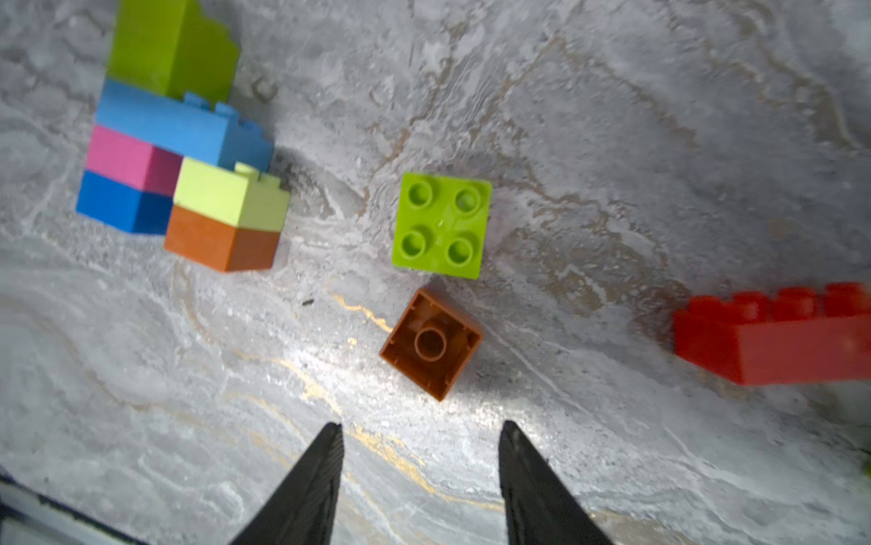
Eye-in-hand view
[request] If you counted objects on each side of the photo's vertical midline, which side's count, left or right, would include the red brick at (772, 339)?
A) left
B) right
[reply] B
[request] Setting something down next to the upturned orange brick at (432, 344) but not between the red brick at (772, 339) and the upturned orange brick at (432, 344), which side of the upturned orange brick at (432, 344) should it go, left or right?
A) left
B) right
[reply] A
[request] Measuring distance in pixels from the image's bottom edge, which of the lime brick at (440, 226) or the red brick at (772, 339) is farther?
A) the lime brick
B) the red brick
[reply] A
